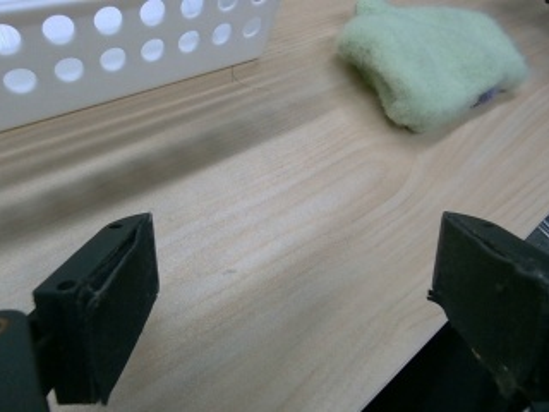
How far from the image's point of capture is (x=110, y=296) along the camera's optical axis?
0.224ft

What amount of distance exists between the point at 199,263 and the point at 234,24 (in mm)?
97

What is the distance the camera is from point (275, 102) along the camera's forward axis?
0.17 meters

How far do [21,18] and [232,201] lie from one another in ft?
0.27

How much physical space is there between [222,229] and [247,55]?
88 mm

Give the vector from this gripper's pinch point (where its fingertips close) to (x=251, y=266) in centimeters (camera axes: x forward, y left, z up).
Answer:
(1.3, 1.5, -1.3)

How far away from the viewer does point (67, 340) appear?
0.06m

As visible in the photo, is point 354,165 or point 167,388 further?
point 354,165

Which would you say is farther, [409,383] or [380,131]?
[380,131]

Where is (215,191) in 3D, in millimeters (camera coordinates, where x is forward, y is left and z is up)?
(138, 22, 5)

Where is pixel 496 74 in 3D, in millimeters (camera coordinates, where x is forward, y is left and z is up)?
(194, -115, 68)

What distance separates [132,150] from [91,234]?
0.120ft

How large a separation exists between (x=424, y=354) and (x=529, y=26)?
0.898 feet

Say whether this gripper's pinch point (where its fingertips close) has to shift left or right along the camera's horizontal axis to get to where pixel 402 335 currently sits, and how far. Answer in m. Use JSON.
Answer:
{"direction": "right", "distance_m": 0.037}

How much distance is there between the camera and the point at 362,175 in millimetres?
162

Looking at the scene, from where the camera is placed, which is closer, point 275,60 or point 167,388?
point 167,388

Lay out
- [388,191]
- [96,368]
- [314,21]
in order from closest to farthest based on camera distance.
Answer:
[96,368] → [388,191] → [314,21]

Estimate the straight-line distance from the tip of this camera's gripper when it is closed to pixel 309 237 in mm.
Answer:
27

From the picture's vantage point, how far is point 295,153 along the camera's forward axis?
158mm

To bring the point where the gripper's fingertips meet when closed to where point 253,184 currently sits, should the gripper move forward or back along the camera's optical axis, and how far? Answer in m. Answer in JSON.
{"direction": "forward", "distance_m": 0.031}

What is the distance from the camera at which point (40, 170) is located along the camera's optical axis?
0.12 meters

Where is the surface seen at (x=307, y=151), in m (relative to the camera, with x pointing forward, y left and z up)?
(0.160, -0.014, 0.023)

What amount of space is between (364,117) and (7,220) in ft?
0.50

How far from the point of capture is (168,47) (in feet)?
0.46

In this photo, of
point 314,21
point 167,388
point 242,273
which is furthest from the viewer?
point 314,21

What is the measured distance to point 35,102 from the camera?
0.12 m

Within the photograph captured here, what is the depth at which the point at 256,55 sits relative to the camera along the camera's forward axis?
176mm
